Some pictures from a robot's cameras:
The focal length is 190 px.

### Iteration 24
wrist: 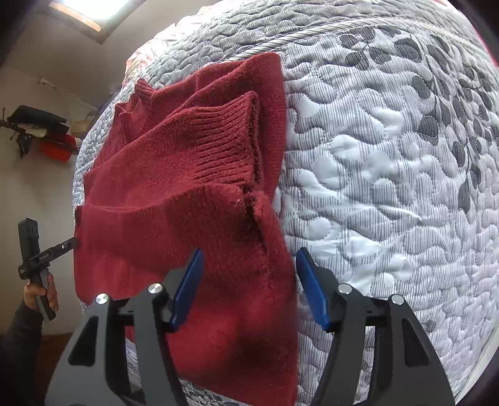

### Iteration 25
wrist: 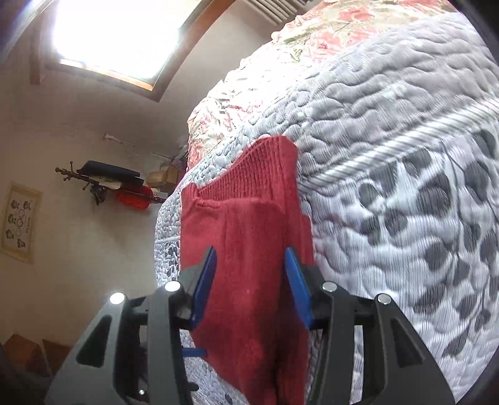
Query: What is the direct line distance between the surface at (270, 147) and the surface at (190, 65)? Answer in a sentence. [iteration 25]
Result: The real-world distance between the surface at (270, 147) and the surface at (190, 65) is approximately 179 centimeters.
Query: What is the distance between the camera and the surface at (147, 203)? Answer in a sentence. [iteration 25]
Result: Relative to the camera, the surface at (147, 203) sits at a depth of 210 centimeters.
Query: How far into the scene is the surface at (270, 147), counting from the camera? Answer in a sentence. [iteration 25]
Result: The camera is separated from the surface at (270, 147) by 18 centimeters.
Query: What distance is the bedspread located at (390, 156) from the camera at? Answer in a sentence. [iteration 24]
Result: The z-distance from the camera to the bedspread located at (390, 156) is 10 centimeters.
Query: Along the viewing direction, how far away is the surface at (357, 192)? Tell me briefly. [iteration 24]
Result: The surface at (357, 192) sits 11 centimeters from the camera.
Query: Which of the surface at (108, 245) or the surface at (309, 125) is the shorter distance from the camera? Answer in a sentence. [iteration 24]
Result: Comparing the surface at (108, 245) with the surface at (309, 125), the nearer to the camera is the surface at (309, 125).
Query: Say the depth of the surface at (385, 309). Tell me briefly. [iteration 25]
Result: The depth at the surface at (385, 309) is 6 centimeters.
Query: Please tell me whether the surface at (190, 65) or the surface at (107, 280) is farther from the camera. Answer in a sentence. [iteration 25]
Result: Of the surface at (190, 65) and the surface at (107, 280), the one with the larger depth is the surface at (107, 280).
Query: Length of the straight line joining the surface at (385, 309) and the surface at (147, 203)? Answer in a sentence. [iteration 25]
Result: The segment joining the surface at (385, 309) and the surface at (147, 203) has a length of 243 centimeters.
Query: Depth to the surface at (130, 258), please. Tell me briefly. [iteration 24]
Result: The depth at the surface at (130, 258) is 21 centimeters.
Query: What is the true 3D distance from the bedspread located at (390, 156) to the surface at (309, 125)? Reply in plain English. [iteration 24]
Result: Straight-line distance, the bedspread located at (390, 156) to the surface at (309, 125): 6 centimeters.
